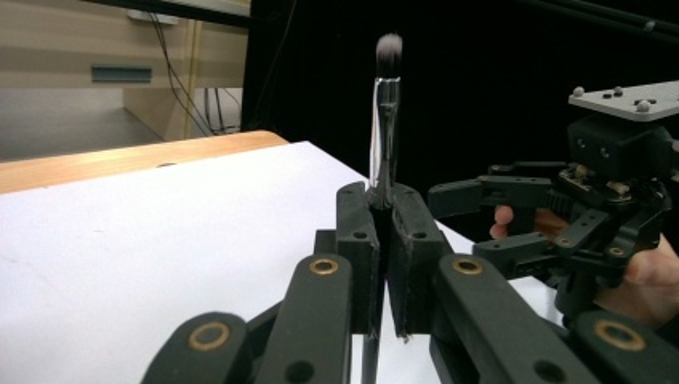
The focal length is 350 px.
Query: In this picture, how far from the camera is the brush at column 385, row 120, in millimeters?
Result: Approx. 85 millimeters
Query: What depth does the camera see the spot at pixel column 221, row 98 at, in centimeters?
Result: Approx. 187.6 centimeters
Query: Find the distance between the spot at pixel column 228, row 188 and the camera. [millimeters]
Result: Approx. 451 millimeters
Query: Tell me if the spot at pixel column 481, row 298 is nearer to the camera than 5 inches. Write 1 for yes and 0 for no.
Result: 1
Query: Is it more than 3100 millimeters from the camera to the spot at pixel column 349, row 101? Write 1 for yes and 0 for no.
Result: 0
